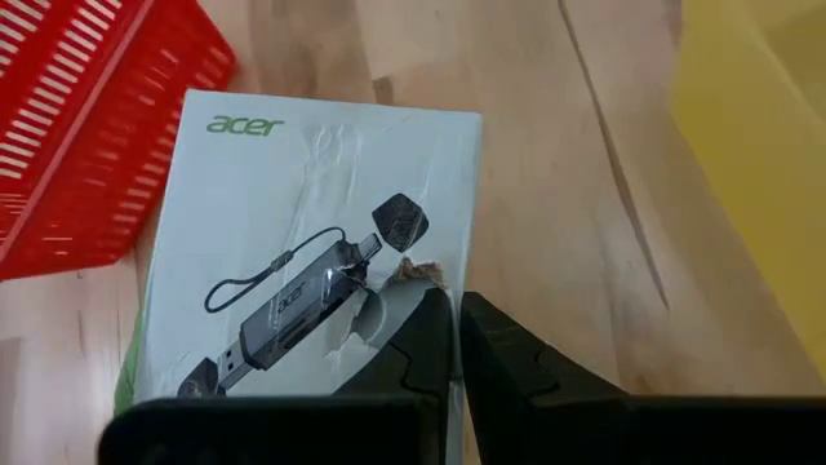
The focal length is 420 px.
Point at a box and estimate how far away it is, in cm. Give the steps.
Position in the image: (297, 168)
Edge pixels: (155, 245), (465, 271)
Apparent size = sqrt((465 - 155)**2 + (271 - 245)**2) = 311 px
True size ~ 7.9 cm
Distance = focal length * true size / apparent size = 420 * 7.9 / 311 = 10.7 cm
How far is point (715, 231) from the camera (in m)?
0.144
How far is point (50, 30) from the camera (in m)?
0.216
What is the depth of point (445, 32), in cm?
18.5
